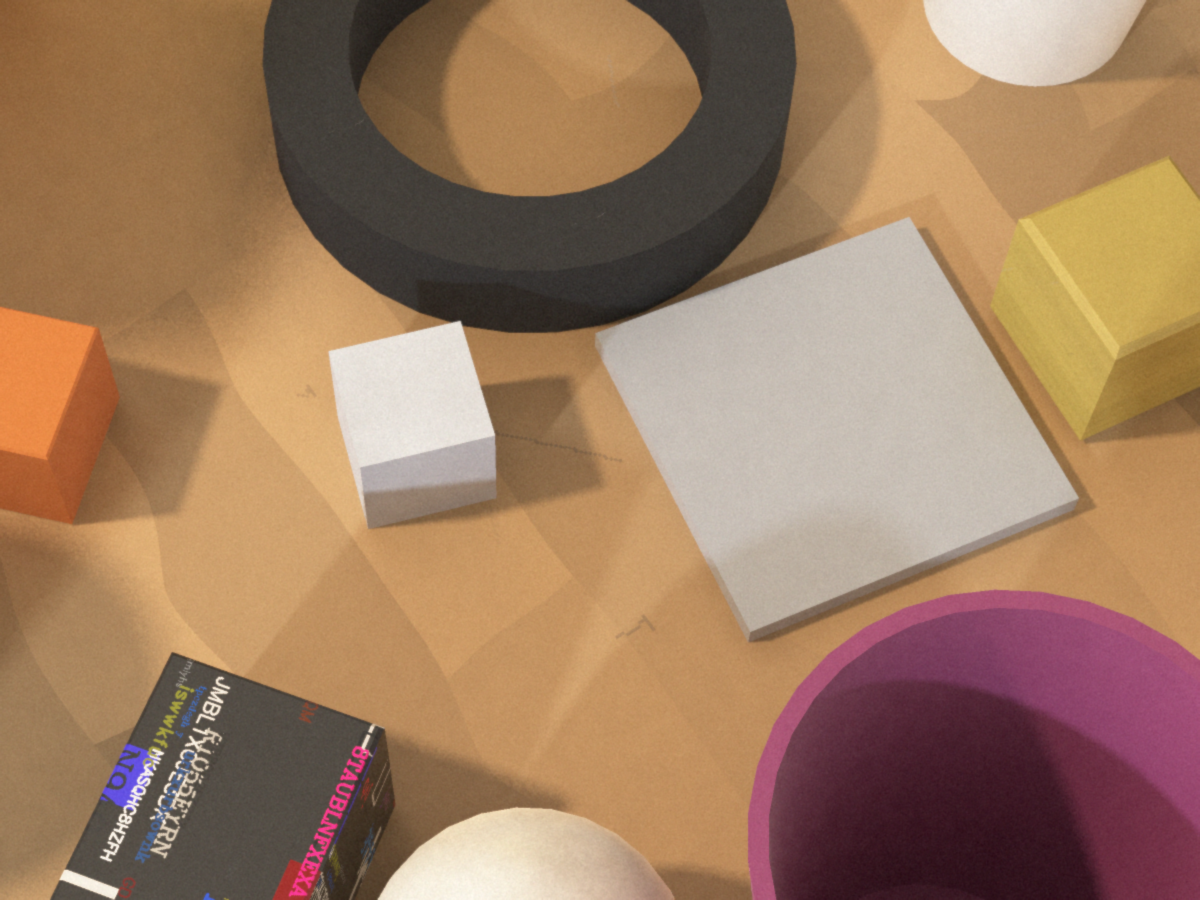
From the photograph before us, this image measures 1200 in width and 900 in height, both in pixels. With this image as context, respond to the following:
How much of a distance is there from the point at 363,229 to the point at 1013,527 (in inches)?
5.61

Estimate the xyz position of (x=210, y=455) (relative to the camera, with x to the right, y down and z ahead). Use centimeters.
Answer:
(-7.8, 0.1, 47.6)

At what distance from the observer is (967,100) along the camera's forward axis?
0.52 m

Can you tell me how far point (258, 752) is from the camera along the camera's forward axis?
0.40 meters

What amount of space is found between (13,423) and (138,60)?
11.1 centimetres

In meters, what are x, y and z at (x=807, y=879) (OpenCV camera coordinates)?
(0.035, 0.073, 0.402)

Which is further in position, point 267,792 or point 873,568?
point 873,568

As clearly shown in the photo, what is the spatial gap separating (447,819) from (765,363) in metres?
0.11

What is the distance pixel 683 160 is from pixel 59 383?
0.13 meters

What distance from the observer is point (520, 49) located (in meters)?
0.53

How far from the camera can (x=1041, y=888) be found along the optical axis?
41.8cm

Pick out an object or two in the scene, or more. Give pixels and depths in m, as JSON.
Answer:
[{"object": "tile", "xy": [832, 427], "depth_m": 0.478}, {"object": "block", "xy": [1109, 296], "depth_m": 0.458}]

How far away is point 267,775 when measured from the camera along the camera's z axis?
40.2cm

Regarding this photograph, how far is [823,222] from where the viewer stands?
0.51 metres

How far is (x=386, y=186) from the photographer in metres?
0.48

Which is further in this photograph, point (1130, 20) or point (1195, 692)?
point (1130, 20)

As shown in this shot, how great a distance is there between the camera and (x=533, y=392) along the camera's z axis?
485mm
